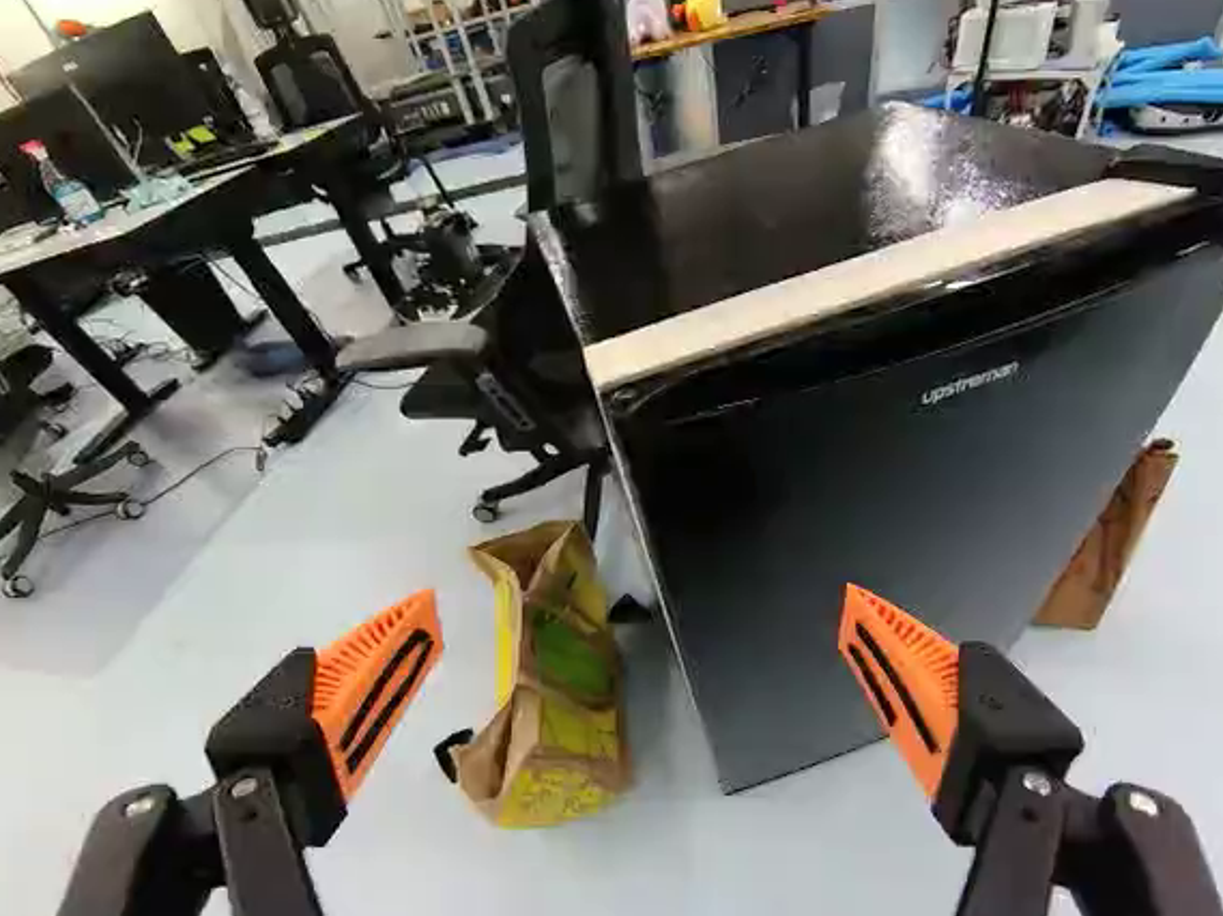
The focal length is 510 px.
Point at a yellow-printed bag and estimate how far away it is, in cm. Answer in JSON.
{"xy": [544, 764], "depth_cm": 74.3}
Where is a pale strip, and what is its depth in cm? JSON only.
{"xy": [766, 312], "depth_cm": 31.6}
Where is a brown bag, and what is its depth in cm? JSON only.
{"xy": [1080, 596], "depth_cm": 86.1}
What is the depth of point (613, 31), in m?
0.647
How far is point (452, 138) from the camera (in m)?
5.069
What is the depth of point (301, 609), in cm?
132.4
